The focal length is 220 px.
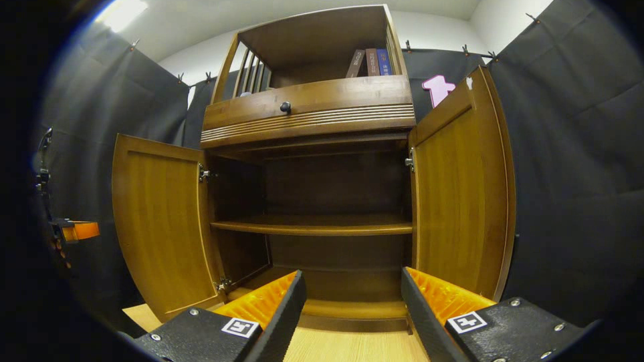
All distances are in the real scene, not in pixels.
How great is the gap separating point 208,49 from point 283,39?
1039mm

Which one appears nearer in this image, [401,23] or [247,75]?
[247,75]

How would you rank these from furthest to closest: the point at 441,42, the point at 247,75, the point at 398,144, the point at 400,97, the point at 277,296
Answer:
1. the point at 441,42
2. the point at 247,75
3. the point at 398,144
4. the point at 400,97
5. the point at 277,296

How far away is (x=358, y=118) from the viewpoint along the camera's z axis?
0.373 metres

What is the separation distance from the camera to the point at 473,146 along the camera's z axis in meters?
0.167

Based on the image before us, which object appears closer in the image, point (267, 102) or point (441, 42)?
point (267, 102)

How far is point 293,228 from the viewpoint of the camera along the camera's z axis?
48.0cm

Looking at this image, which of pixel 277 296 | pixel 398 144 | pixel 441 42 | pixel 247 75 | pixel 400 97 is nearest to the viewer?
pixel 277 296

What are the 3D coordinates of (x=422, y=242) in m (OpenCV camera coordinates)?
(0.178, 0.130, 0.343)

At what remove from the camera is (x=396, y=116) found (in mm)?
361

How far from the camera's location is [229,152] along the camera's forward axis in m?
0.487

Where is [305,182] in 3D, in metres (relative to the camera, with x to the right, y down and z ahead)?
(-0.060, 0.007, 0.797)

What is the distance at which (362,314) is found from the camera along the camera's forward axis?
438 millimetres

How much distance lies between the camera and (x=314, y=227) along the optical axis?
48.0 centimetres

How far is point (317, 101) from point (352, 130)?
10.2 centimetres

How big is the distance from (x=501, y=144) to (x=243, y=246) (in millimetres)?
722

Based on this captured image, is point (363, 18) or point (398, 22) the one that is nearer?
point (363, 18)

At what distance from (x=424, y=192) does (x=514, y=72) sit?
98.5 cm

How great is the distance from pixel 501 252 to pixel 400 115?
31.7 cm

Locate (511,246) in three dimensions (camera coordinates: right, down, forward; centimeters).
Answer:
(14.6, 6.2, 11.2)

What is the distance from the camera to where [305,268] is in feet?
2.635

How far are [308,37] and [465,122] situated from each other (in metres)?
0.704

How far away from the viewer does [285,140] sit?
0.405m
